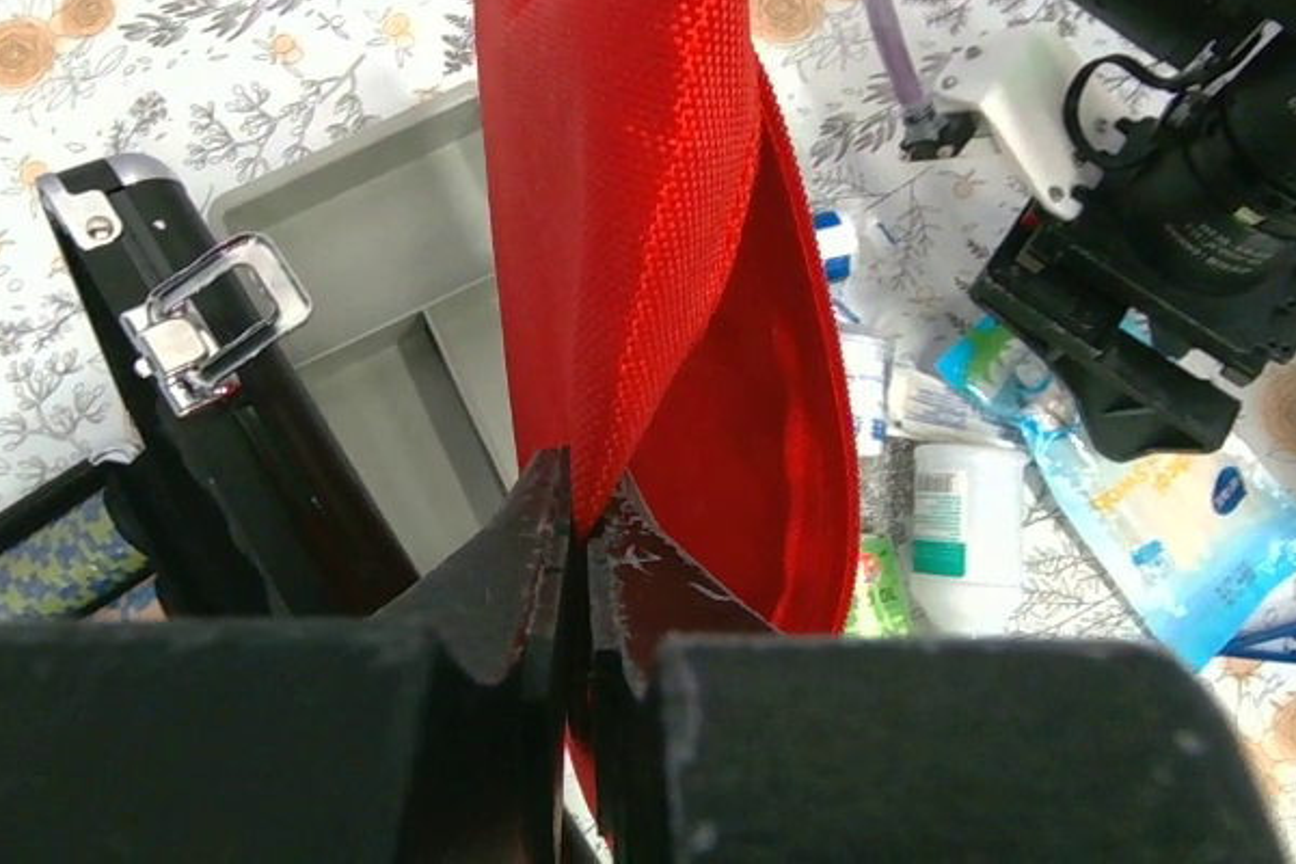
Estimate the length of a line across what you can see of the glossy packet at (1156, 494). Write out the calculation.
Physical size ≈ 17.6 cm
Edges: (985, 317), (1261, 603)
Size in the image = √((1261 - 985)² + (603 - 317)²) = 397 px
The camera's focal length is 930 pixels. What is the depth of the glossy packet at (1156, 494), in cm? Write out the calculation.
Distance from the camera = focal length · physical size / size in the image = 930 · 17.6 / 397 = 41.2 cm
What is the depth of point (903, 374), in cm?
42.7
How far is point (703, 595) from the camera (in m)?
0.087
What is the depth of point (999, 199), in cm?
44.9
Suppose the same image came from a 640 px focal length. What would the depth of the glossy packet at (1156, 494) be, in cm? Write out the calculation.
Distance from the camera = focal length · physical size / size in the image = 640 · 17.6 / 397 = 28.4 cm
